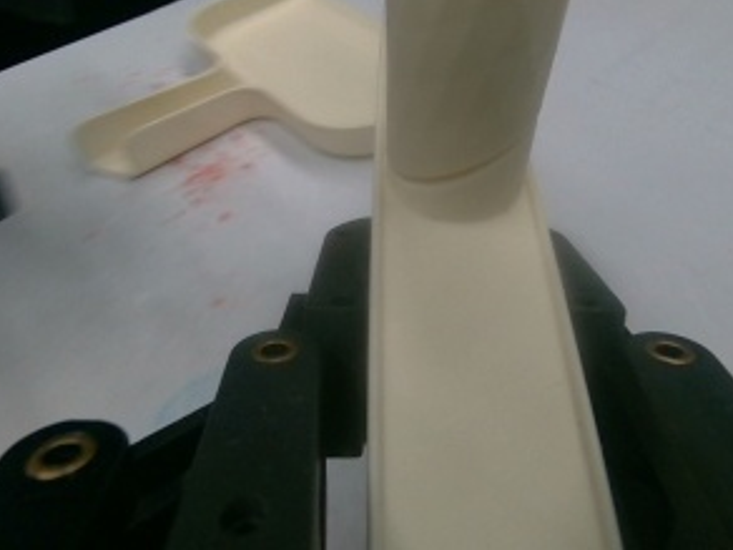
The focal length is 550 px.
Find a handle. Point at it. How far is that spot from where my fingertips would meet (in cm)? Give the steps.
Where the fingertips would meet: pixel (438, 280), depth ≈ 11.2 cm
Handle: pixel (131, 139), depth ≈ 24.3 cm
Ahead = object depth - fingertip depth = 24.3 - 11.2 = 13.1 cm
Right of the fingertips ≈ -12.7 cm
Down from the fingertips ≈ -5.5 cm
Total distance = sqrt(ahead^2 + right^2 + down^2) = sqrt(13.1^2 + (-12.7)^2 + (-5.5)^2) = 19.1 cm
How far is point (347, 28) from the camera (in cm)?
33.3
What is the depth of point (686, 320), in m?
0.18
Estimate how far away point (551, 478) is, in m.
0.06
